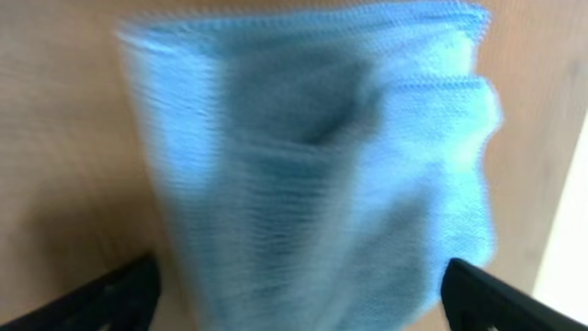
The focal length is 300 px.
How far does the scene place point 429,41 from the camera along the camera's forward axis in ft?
0.382

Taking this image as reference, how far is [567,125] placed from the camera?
0.979 ft

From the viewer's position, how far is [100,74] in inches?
2.75

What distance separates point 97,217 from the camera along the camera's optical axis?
0.260ft

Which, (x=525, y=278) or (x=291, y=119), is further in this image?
(x=525, y=278)

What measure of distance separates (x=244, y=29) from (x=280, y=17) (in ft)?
0.040

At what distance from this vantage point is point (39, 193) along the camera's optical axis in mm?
71

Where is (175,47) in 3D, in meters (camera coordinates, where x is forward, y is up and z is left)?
(0.077, 0.031, 0.031)

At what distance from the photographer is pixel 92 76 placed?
69 millimetres

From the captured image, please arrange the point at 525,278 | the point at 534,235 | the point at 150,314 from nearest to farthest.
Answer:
the point at 150,314, the point at 534,235, the point at 525,278

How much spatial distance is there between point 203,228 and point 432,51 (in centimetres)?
10.8

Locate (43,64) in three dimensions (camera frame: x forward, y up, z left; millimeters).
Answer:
(64, 22, 54)

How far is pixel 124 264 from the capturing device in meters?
0.087

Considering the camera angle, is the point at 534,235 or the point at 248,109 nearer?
the point at 248,109

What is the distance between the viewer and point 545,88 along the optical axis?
232 millimetres

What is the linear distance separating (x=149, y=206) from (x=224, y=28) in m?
0.055

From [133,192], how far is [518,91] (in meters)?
0.243

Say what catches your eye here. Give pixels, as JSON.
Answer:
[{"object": "blue cloth", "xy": [312, 165]}]
